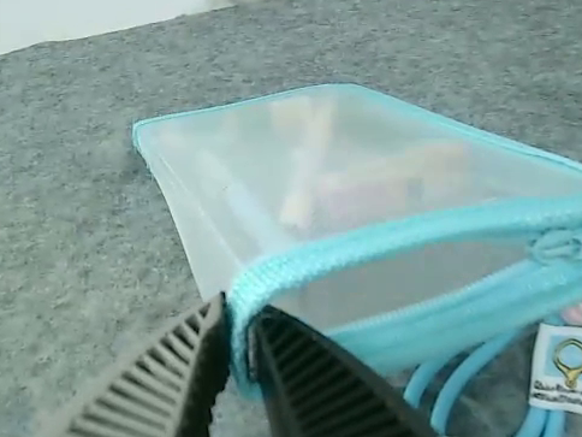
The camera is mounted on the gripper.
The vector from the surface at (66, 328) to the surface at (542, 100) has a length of 27.6 cm.
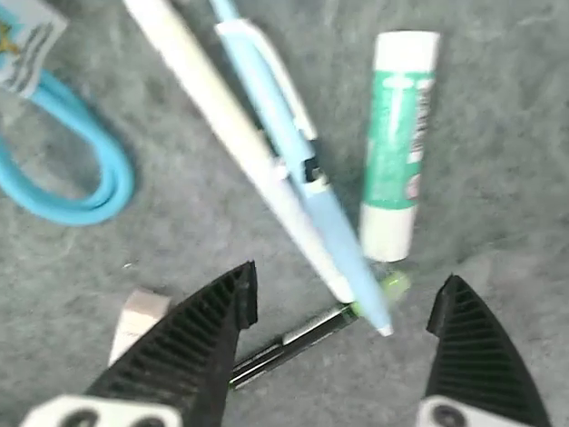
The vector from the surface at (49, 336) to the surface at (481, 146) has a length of 20.5 cm.
